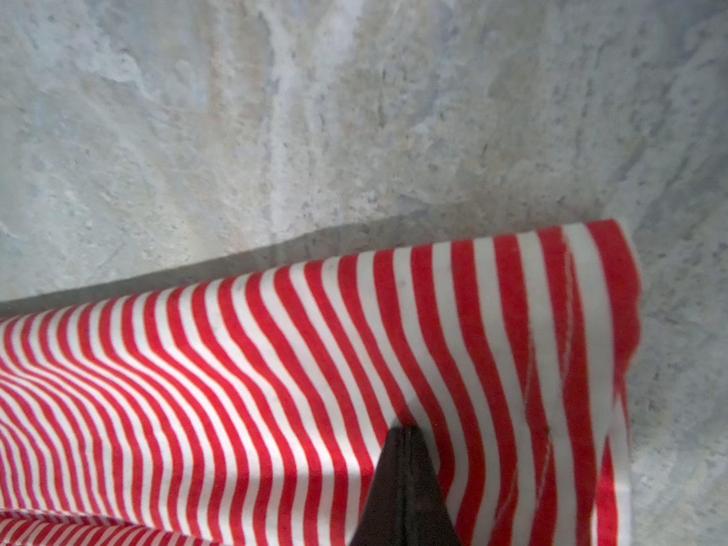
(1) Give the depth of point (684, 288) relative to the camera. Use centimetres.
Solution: approximately 6 centimetres
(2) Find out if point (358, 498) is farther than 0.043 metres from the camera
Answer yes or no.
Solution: yes
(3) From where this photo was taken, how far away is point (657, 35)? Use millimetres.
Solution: approximately 54 millimetres
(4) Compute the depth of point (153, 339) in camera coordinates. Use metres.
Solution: approximately 0.10 metres
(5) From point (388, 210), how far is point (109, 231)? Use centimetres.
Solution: approximately 9 centimetres
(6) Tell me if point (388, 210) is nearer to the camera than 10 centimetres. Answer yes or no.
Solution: yes
